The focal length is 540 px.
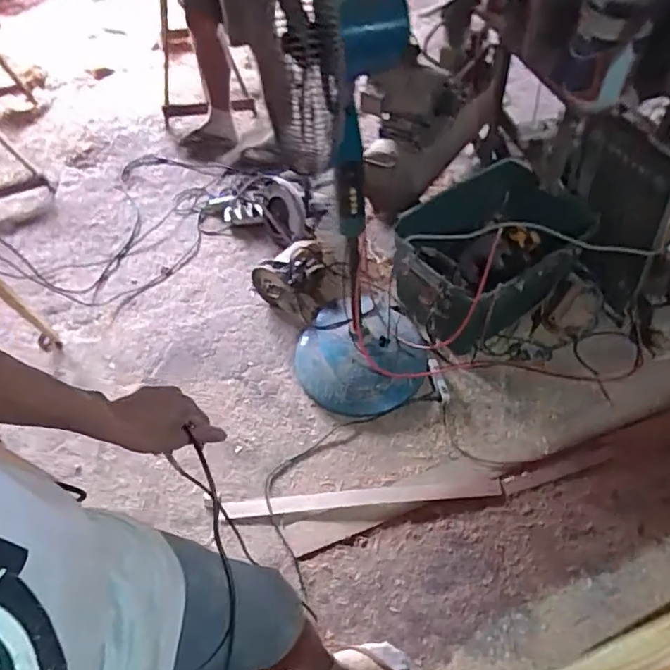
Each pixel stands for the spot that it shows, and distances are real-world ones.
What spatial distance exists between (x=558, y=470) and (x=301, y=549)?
2.298 feet

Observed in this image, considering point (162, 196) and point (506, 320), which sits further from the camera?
point (162, 196)

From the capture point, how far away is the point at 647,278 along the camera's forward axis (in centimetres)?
161.6

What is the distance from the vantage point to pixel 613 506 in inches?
51.15

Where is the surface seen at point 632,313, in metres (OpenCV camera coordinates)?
(0.908, -0.057, 1.641)

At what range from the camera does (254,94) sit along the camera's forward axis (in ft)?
7.776

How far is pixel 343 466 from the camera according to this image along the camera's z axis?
144.7 cm

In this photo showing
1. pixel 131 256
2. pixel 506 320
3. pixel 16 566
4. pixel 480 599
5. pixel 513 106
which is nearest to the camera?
pixel 16 566

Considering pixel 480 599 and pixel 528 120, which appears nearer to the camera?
pixel 480 599

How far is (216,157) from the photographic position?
2208mm

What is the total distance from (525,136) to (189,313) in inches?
49.64

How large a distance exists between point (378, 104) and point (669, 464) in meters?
1.298

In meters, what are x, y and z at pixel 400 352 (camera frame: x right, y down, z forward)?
(0.194, 0.060, 1.569)

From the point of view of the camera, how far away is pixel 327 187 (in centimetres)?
211.3

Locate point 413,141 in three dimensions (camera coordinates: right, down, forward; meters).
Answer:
(0.248, -0.584, 1.764)

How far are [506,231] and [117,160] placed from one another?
1.542 meters

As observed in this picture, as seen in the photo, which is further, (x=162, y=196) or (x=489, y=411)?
(x=162, y=196)

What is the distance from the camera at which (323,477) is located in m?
1.427

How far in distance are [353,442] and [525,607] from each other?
0.600m

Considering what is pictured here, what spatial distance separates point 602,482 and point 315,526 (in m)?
0.744

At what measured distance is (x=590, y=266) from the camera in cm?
163.9

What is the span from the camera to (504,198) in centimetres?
172.8

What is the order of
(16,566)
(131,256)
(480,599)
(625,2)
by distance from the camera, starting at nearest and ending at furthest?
(16,566) → (480,599) → (625,2) → (131,256)
